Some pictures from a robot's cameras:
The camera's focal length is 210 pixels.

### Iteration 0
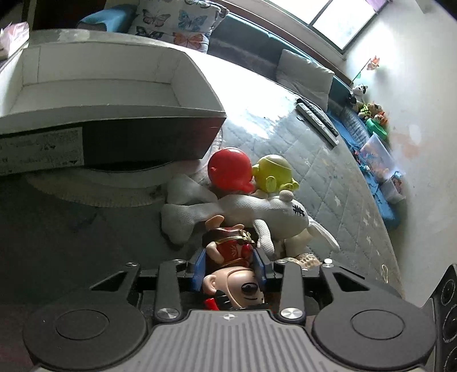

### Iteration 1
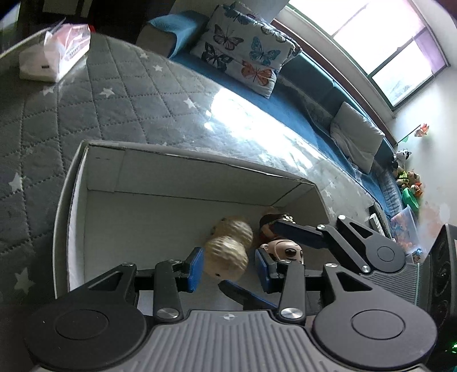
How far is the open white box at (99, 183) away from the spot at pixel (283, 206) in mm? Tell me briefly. About 248 millimeters.
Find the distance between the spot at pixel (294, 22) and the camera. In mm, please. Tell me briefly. Approximately 1547 millimeters.
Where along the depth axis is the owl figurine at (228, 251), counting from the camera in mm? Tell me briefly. It's 185 millimeters away.
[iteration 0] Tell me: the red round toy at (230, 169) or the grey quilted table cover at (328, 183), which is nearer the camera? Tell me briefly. The nearer one is the red round toy.
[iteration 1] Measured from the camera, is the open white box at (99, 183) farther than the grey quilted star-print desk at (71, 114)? No.
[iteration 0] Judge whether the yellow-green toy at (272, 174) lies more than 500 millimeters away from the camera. No.
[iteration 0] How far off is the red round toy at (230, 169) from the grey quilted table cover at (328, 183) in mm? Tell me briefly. 261 millimeters or so.
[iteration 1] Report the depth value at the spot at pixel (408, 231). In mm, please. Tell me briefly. Close to 1347 millimeters.
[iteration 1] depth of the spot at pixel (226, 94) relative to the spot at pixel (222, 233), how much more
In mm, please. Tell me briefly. Something like 195 millimeters.
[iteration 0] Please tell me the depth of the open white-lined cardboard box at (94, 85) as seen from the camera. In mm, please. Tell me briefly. Roughly 242 millimeters.
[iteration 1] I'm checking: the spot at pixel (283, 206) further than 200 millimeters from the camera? Yes.
